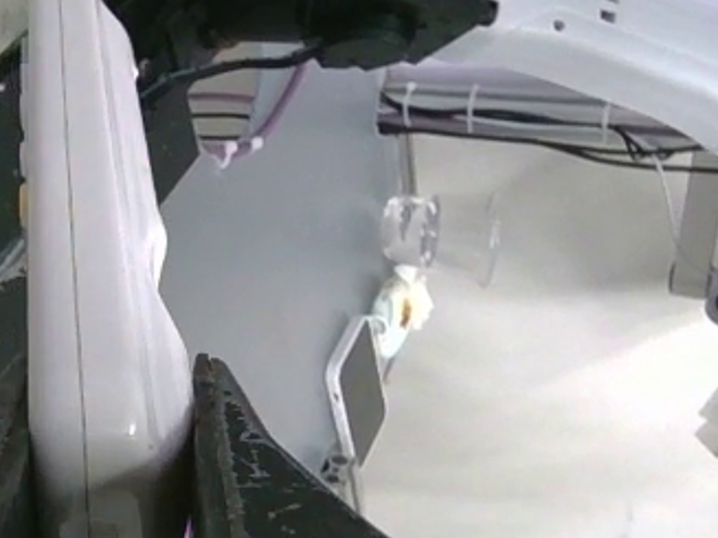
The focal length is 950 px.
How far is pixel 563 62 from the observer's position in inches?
19.23

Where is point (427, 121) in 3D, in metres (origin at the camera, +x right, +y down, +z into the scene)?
(0.054, -0.127, 0.843)

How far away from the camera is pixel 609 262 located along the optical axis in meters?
1.192

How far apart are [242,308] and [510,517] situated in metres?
1.085

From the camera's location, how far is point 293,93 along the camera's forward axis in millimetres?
639

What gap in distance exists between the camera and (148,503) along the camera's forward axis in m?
0.085

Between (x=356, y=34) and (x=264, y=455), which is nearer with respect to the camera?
(x=264, y=455)

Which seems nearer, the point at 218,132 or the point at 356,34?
the point at 356,34

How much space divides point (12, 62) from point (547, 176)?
823mm

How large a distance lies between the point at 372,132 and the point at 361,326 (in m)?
0.169

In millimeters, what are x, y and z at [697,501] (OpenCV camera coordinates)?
(464, 329, 1455)

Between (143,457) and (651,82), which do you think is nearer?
(143,457)

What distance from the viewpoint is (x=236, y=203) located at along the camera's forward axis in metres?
0.593

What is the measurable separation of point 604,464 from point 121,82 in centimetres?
137.8

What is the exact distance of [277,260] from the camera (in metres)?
0.674

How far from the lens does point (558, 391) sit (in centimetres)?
136.3

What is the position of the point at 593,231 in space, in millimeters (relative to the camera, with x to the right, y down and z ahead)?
(262, -43, 1167)

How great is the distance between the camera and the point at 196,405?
0.372 feet

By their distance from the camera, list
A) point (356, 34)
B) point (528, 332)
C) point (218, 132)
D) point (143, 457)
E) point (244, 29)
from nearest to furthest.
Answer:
point (143, 457)
point (356, 34)
point (244, 29)
point (218, 132)
point (528, 332)

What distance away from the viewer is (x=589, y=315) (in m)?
1.255

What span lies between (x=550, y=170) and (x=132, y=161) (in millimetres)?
1013

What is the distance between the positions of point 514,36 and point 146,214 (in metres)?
0.361

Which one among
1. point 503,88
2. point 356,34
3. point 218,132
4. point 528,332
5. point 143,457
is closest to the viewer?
point 143,457
